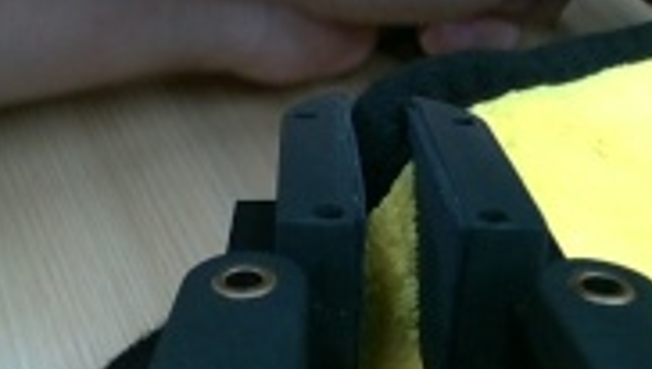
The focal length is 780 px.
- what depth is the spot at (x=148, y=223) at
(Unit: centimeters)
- 18.5 centimeters
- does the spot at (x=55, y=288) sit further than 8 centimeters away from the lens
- yes
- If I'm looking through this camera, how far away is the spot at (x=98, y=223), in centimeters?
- 18.3 centimeters
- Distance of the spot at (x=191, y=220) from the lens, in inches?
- 7.3 inches
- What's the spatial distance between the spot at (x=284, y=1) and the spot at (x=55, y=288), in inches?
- 3.2 inches
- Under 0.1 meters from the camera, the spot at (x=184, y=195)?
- no
